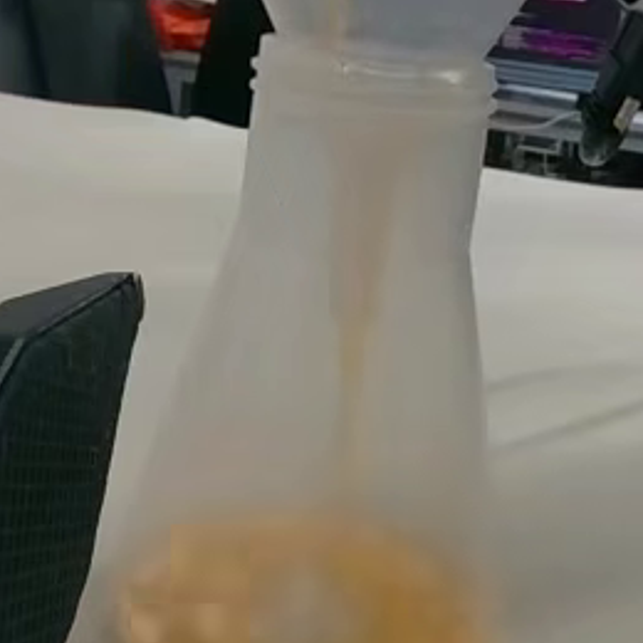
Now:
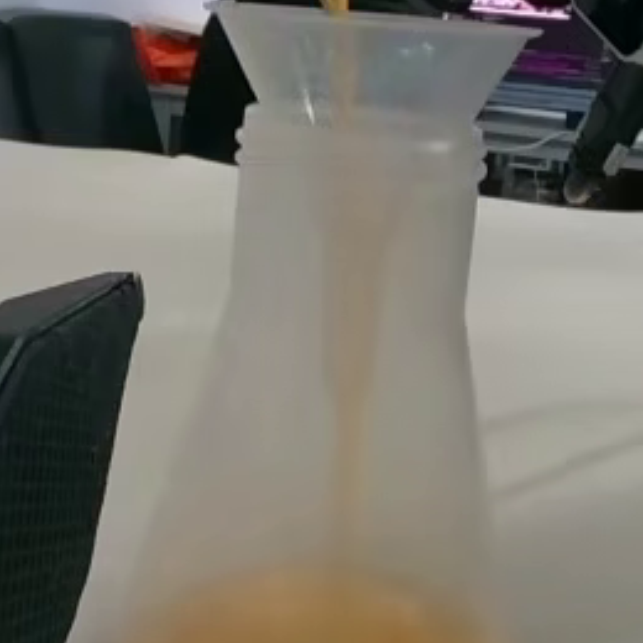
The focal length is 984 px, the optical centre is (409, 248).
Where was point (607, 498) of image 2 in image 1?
[603, 457]
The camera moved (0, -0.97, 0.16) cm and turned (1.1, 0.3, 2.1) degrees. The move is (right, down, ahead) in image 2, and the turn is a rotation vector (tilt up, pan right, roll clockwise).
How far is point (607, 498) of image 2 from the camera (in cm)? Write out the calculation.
Same point in image 1: (603, 457)
Lens distortion: small
Without the rotation = (603, 457) rotated by (-1.1, -0.3, -2.1) degrees = (606, 469)
Disparity in y = 469 - 498 = -29 px
Pixels from centre = 469 - 248 = 221 px
Depth = (focal length · move down - pixels from centre · move ahead) / disparity = (984 · (-0.97) - 221 · 0.16) / (-29) = (-954.48 - 35.36) / (-29) = -989.84 / (-29) = 34.1 cm
